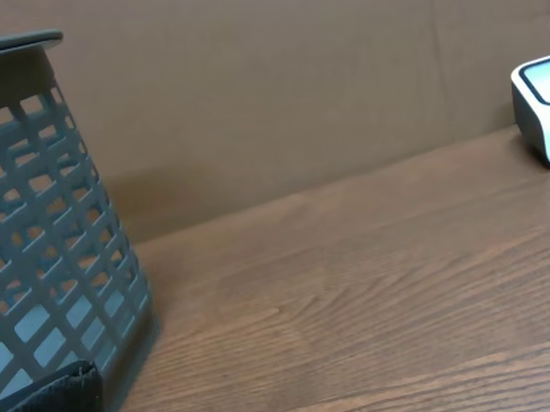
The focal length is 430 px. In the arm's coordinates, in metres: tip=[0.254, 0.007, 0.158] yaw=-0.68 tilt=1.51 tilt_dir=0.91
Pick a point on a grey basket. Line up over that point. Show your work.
Grey basket: at (25, 293)
Where the gripper would land: below the picture
Error right in the picture ≈ -0.212 m
Error up in the picture ≈ 0.150 m
Picture right, in the arm's axes = (cos(yaw), sin(yaw)) = (cos(-0.68), sin(-0.68)) = (0.778, -0.629)
Picture up, in the arm's axes = (-sin(yaw), cos(yaw)) = (0.629, 0.778)
Move = error right × picture right + error up × picture up = -0.212 × (0.778, -0.629) + 0.150 × (0.629, 0.778) = (-0.071, 0.250) m
Goal = tip + move = (0.254, 0.007) + (-0.071, 0.250) = (0.183, 0.257) m
Distance to move = √((-0.071)² + 0.250²) = 0.260 m
Lined up already (within 0.02 m)? 0.260 ≥ 0.02, so no
